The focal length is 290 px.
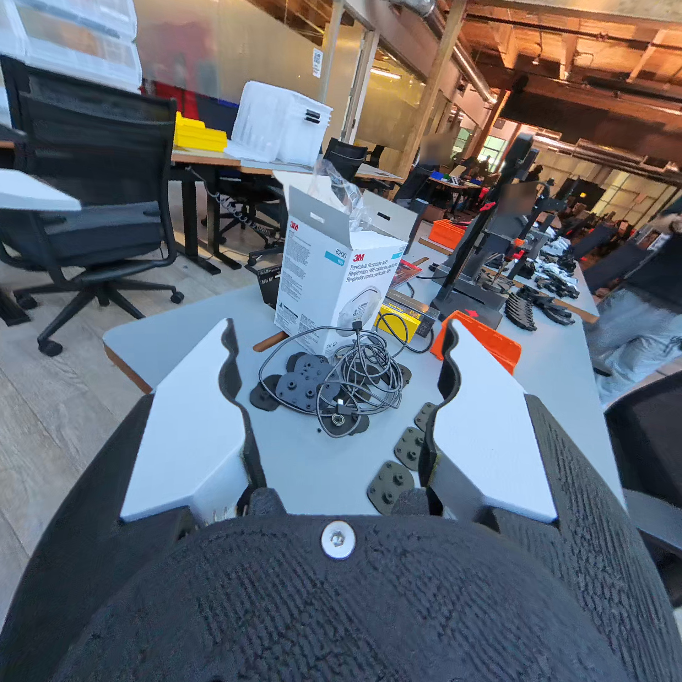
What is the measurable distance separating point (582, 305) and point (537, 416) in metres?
1.384

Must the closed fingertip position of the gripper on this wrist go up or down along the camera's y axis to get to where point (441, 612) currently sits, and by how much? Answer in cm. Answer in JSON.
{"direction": "down", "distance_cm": 5.3}

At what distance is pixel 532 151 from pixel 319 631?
0.799 m

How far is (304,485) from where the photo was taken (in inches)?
13.00

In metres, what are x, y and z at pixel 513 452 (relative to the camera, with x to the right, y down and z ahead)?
(0.042, 0.027, 0.069)

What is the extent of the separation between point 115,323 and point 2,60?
3.371 feet

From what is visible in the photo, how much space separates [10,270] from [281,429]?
2131mm

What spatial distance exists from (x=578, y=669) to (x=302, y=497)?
1.048 ft

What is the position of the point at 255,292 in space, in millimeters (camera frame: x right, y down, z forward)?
(-187, -105, 623)

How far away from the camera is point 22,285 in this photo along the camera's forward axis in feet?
4.865

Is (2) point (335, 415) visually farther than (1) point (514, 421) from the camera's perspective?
Yes

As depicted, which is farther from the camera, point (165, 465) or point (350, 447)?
point (350, 447)

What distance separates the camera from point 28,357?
117.8 cm

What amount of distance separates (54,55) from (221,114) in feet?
4.695

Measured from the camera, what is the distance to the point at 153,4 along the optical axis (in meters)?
2.607

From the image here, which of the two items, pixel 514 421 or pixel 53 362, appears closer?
pixel 514 421

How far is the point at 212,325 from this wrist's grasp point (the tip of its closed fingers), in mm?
418

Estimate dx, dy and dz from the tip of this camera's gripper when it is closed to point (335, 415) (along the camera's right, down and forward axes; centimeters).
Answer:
(-0.8, 12.0, 25.5)

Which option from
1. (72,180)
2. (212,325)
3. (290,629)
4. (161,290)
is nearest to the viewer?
(290,629)

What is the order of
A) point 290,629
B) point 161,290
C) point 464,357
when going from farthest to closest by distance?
point 161,290
point 464,357
point 290,629

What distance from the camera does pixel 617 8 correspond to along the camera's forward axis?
333.2 cm

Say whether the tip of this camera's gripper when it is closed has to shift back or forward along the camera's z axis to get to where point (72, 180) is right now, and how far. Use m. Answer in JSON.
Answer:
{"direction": "forward", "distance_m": 0.779}

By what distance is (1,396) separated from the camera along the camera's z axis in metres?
1.033

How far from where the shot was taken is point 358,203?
1.498ft

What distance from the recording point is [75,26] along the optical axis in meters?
1.192

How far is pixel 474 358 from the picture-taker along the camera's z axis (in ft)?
0.331

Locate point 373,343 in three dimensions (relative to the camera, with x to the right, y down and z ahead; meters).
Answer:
(0.062, 0.004, 0.543)
